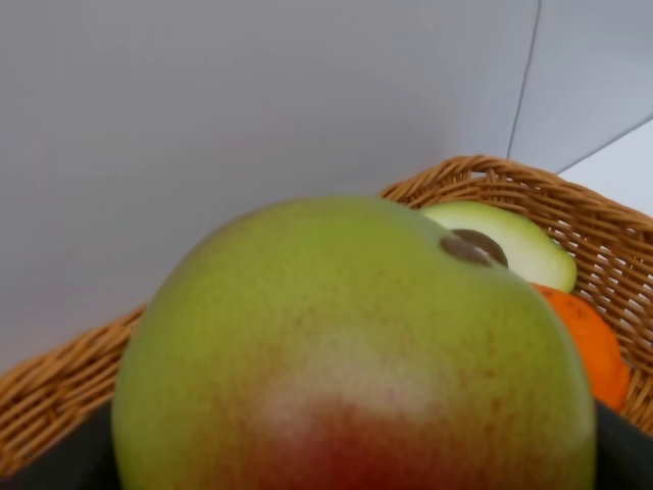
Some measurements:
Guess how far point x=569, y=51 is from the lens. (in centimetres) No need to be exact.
Around 33 centimetres.
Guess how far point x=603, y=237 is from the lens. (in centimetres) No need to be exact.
Around 27 centimetres.
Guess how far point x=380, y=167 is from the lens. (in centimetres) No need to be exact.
Around 28 centimetres.
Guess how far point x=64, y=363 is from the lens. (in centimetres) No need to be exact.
Around 21 centimetres.
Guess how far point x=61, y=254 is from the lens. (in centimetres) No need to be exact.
Around 21 centimetres.
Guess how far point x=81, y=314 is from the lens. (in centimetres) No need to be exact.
Around 22 centimetres.
